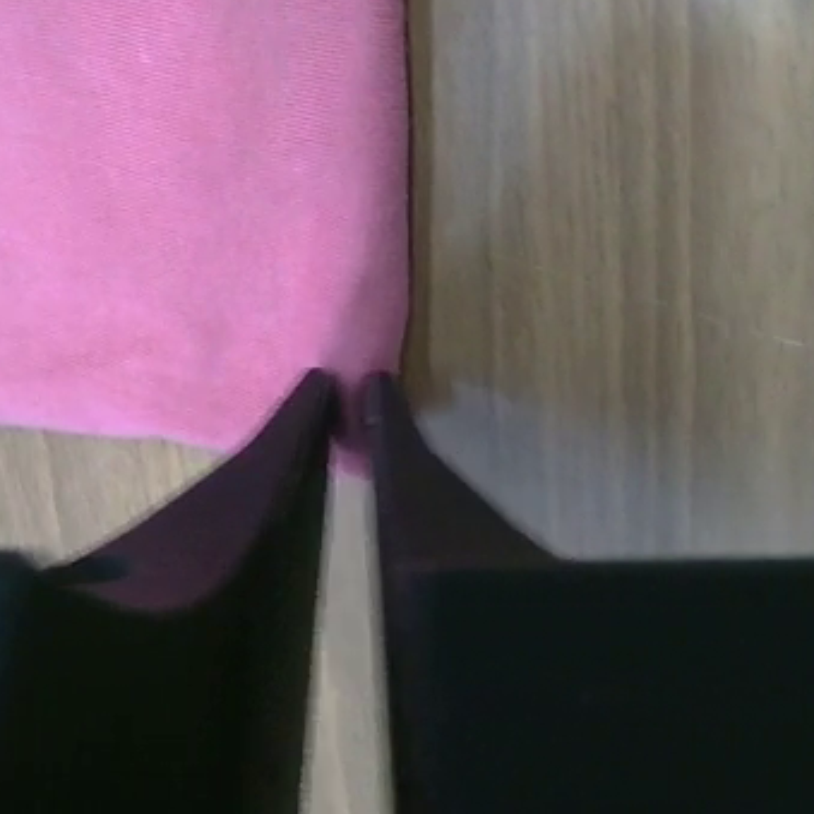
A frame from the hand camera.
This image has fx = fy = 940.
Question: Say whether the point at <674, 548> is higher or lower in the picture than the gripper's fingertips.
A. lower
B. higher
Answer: A.

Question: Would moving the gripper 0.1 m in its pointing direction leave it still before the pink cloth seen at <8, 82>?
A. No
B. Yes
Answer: A.

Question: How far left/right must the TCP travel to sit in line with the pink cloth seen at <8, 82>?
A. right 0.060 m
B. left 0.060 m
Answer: B.

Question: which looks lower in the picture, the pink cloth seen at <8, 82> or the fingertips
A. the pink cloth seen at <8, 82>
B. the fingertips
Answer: B.

